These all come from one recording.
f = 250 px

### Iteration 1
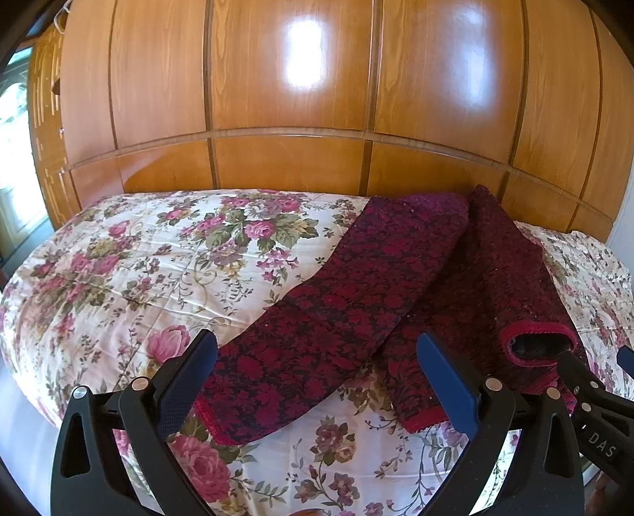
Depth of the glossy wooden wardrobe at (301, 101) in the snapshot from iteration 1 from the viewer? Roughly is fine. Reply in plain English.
Roughly 475 mm from the viewpoint.

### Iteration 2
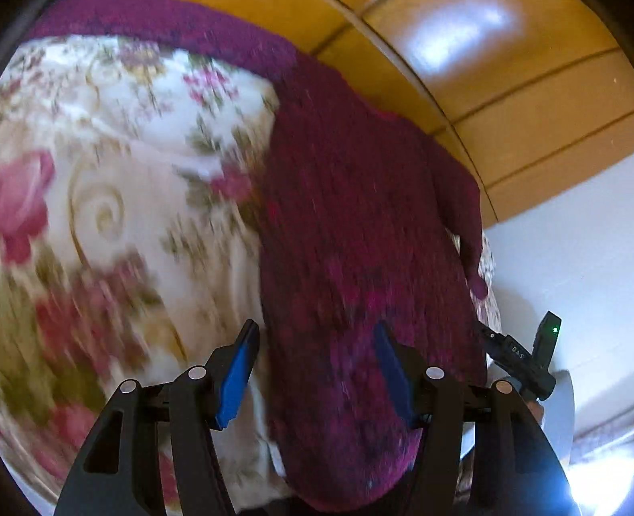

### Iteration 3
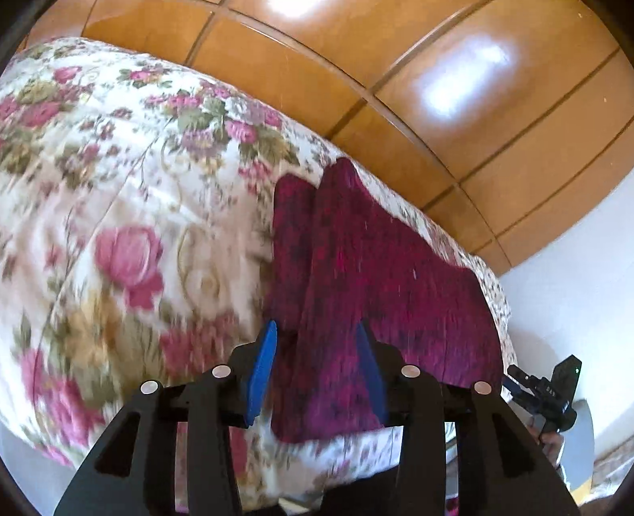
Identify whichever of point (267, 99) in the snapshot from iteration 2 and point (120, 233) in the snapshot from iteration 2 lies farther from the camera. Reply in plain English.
It's point (267, 99) in the snapshot from iteration 2.

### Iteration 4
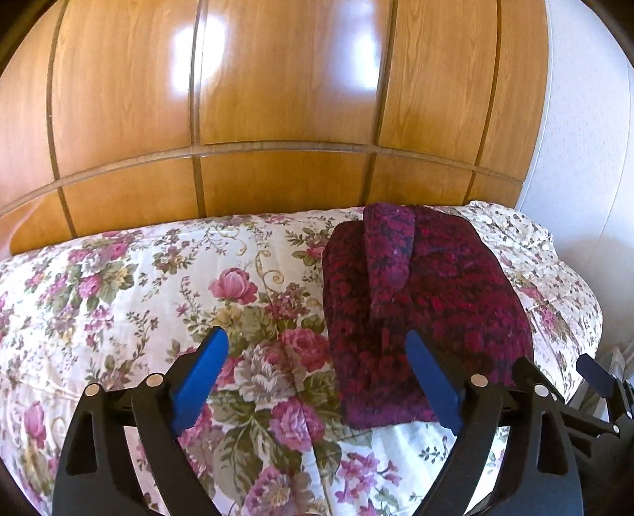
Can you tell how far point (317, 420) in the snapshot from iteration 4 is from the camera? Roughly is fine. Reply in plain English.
That's 190 mm.
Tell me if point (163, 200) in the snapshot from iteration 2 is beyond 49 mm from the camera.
yes
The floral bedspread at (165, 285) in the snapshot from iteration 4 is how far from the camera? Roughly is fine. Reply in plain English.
It's roughly 304 mm from the lens.
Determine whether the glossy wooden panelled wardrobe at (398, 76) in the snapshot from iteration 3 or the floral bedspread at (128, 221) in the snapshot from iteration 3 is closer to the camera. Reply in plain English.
I'd say the floral bedspread.
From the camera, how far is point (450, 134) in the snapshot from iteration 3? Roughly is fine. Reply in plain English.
It's 524 mm away.
